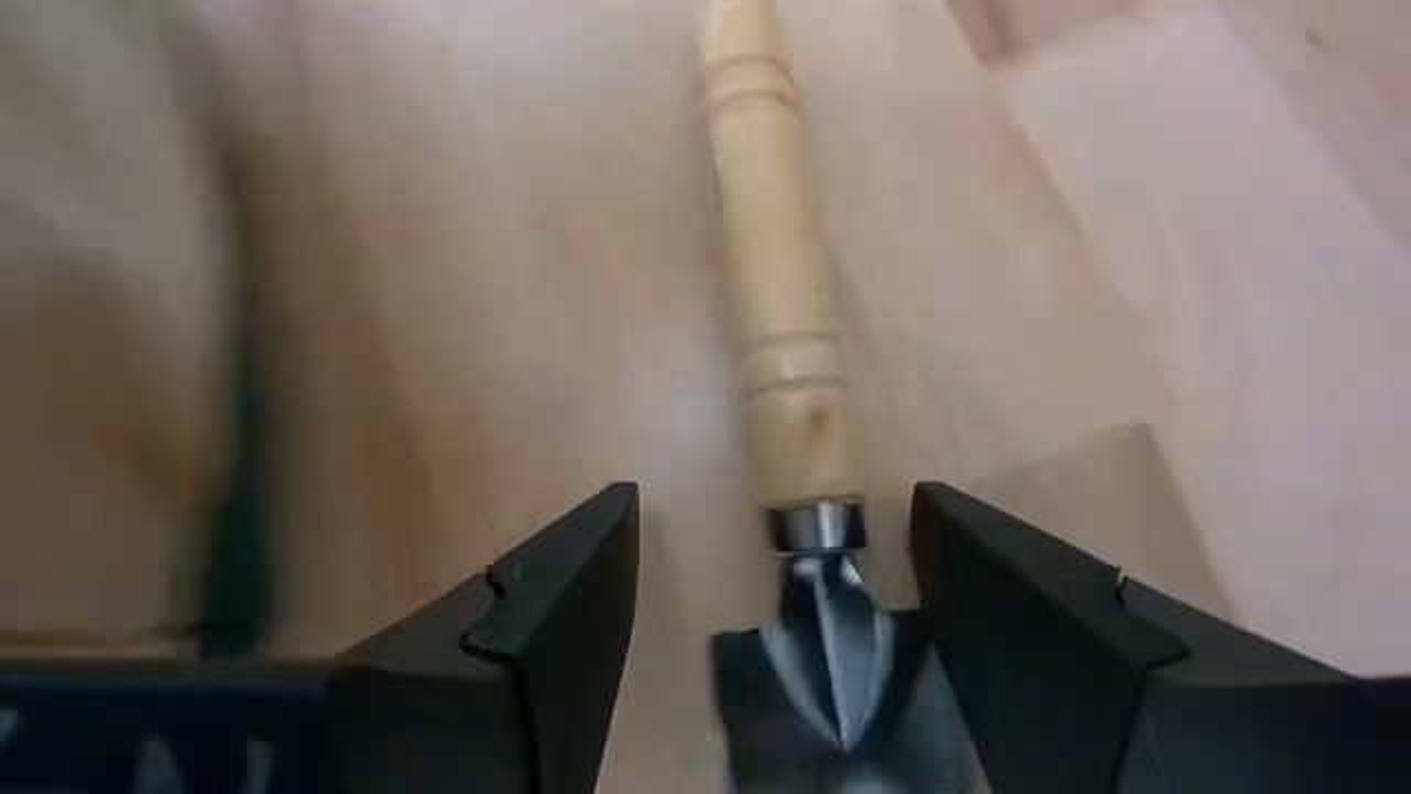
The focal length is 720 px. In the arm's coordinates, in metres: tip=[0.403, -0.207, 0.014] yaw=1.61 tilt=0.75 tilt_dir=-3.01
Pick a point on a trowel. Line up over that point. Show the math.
Trowel: at (777, 331)
Where the gripper would land: (776, 526)
Error right in the image ~ 0.001 m
Error up in the image ~ 0.027 m
Image right, in the arm's axes = (cos(yaw), sin(yaw)) = (cos(1.61), sin(1.61)) = (-0.039, 0.999)
Image up, in the arm's axes = (-sin(yaw), cos(yaw)) = (-0.999, -0.039)
Move = error right * image right + error up * image up = 0.001 * (-0.039, 0.999) + 0.027 * (-0.999, -0.039) = (-0.027, 0.000) m
Goal = tip + move = (0.403, -0.207) + (-0.027, 0.000) = (0.376, -0.207) m
Length of the move = sqrt((-0.027)**2 + 0.000**2) = 0.027 m
Lined up to begin with (within 0.02 m)? 0.027 >= 0.02, so no
